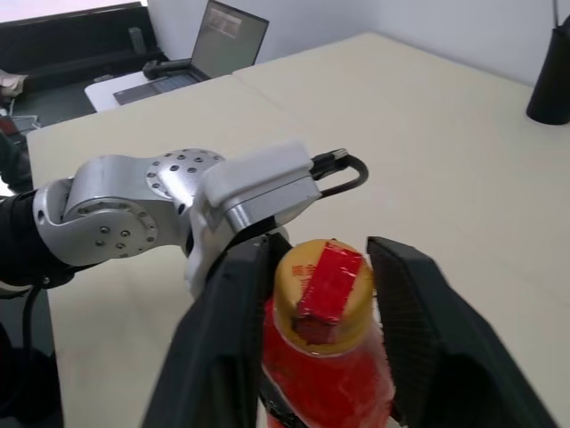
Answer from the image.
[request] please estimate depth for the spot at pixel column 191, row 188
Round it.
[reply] 0.21 m, roughly.
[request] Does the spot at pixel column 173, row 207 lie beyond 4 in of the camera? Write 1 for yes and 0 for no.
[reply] 1
